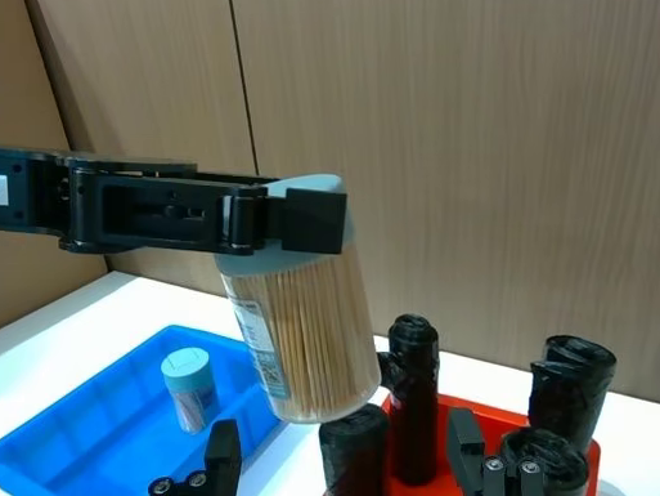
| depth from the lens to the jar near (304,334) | 170 mm |
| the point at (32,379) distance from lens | 662 mm |
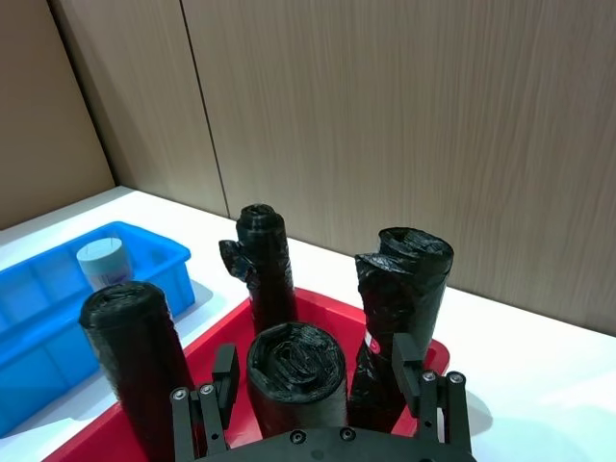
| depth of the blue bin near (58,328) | 341 mm |
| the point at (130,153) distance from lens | 800 mm |
